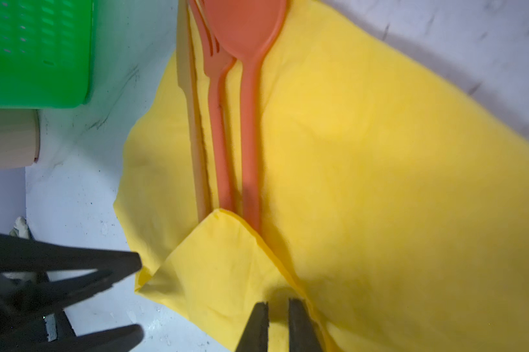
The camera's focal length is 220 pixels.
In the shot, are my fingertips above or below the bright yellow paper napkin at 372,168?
below
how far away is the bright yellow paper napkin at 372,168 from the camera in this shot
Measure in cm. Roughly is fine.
7 cm
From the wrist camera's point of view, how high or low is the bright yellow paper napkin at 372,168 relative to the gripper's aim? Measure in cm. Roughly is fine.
6 cm up
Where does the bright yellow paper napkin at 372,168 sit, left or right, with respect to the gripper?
right
